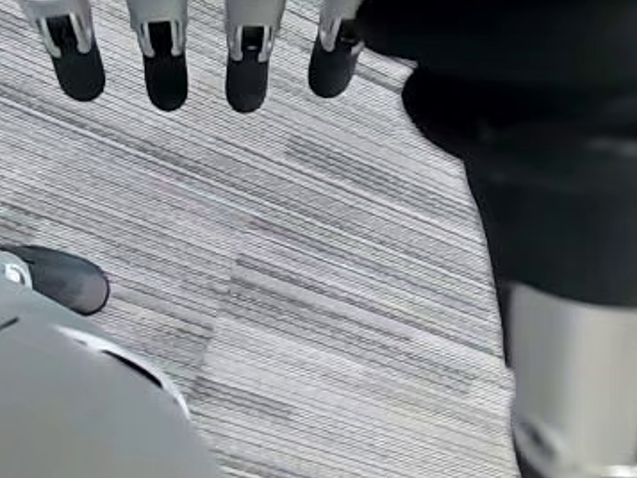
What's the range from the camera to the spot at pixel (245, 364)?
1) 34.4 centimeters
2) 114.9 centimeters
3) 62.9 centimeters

3

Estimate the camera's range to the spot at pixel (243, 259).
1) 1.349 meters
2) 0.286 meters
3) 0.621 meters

3

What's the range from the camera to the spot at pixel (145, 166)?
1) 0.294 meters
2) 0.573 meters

2

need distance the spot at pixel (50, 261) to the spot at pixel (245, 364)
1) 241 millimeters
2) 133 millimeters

1

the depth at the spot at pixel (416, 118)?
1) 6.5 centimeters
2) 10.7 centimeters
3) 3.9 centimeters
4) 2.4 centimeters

1

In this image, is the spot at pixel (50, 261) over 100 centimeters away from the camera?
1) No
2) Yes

1

